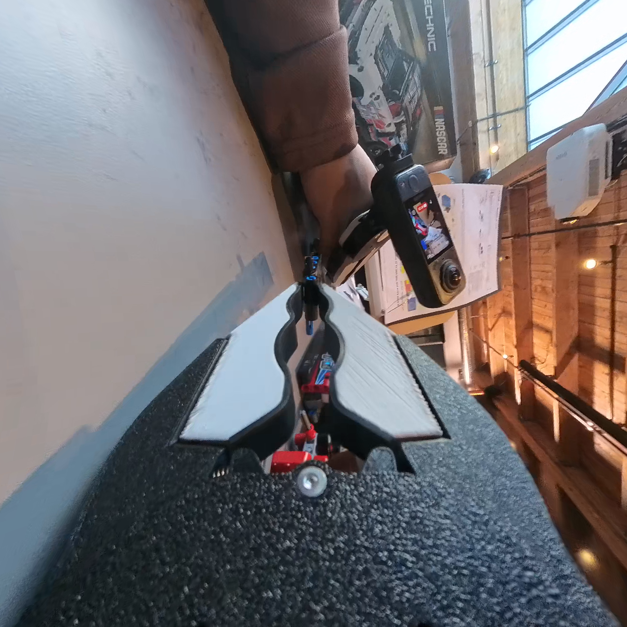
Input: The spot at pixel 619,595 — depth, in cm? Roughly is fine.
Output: about 280 cm
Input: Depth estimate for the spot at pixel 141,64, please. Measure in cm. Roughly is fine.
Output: about 10 cm
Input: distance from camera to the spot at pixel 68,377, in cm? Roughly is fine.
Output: about 6 cm
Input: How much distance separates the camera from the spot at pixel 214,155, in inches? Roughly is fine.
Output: about 5 in
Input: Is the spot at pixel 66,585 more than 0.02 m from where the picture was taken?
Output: yes
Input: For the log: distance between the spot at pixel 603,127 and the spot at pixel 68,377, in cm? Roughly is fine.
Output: about 373 cm
